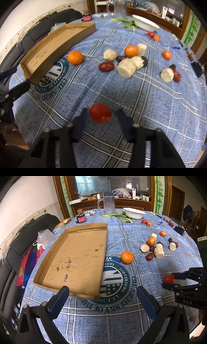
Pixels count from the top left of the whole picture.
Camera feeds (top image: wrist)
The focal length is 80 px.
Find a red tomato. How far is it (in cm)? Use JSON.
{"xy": [100, 112], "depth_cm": 10.3}
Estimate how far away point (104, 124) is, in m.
0.118
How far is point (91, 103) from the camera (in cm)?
13.5
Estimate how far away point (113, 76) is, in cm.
15.5
